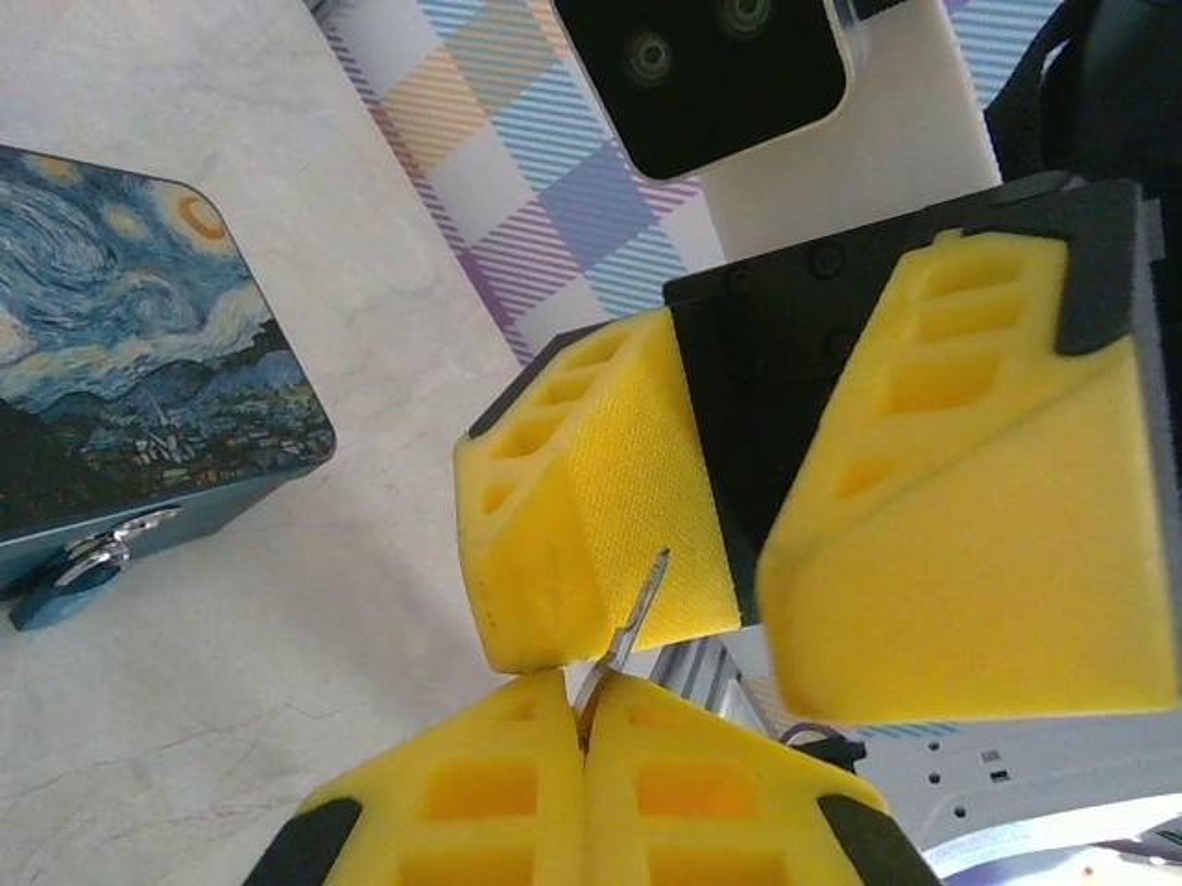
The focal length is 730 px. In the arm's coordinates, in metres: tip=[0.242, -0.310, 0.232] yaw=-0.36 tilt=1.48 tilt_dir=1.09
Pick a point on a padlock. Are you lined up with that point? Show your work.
Padlock: pixel (65, 578)
Where the gripper would land if lowered straight down: below the picture
Gap right in the picture ≈ -0.035 m
Gap up in the picture ≈ 0.107 m
Picture right, in the arm's axes = (cos(yaw), sin(yaw)) = (cos(-0.36), sin(-0.36)) = (0.936, -0.352)
Picture up, in the arm's axes = (-sin(yaw), cos(yaw)) = (0.352, 0.936)
Move = gap right × picture right + gap up × picture up = -0.035 × (0.936, -0.352) + 0.107 × (0.352, 0.936) = (0.005, 0.112) m
Target = tip + move = (0.242, -0.310) + (0.005, 0.112) = (0.247, -0.198) m
Distance to move = √(0.005² + 0.112²) = 0.112 m
Lined up (within 0.02 m)? 0.112 ≥ 0.02, so no
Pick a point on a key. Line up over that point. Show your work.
Key: pixel (638, 617)
Where the gripper would land if lowered straight down: below the picture
Gap right in the picture ≈ 0.002 m
Gap up in the picture ≈ 0.015 m
Picture right, in the arm's axes = (cos(yaw), sin(yaw)) = (cos(-0.36), sin(-0.36)) = (0.936, -0.352)
Picture up, in the arm's axes = (-sin(yaw), cos(yaw)) = (0.352, 0.936)
Move = gap right × picture right + gap up × picture up = 0.002 × (0.936, -0.352) + 0.015 × (0.352, 0.936) = (0.007, 0.013) m
Target = tip + move = (0.242, -0.310) + (0.007, 0.013) = (0.249, -0.297) m
Distance to move = √(0.007² + 0.013²) = 0.015 m
Lined up before the move (within 0.02 m)? 0.015 < 0.02, so yes
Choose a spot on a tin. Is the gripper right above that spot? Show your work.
Tin: pixel (150, 333)
Where the gripper would land if lowered straight down: below the picture
Gap right in the picture ≈ -0.069 m
Gap up in the picture ≈ 0.166 m
Picture right, in the arm's axes = (cos(yaw), sin(yaw)) = (cos(-0.36), sin(-0.36)) = (0.936, -0.352)
Picture up, in the arm's axes = (-sin(yaw), cos(yaw)) = (0.352, 0.936)
Move = gap right × picture right + gap up × picture up = -0.069 × (0.936, -0.352) + 0.166 × (0.352, 0.936) = (-0.006, 0.180) m
Target = tip + move = (0.242, -0.310) + (-0.006, 0.180) = (0.236, -0.130) m
Distance to move = √((-0.006)² + 0.180²) = 0.180 m
Lined up (within 0.02 m)? 0.180 ≥ 0.02, so no
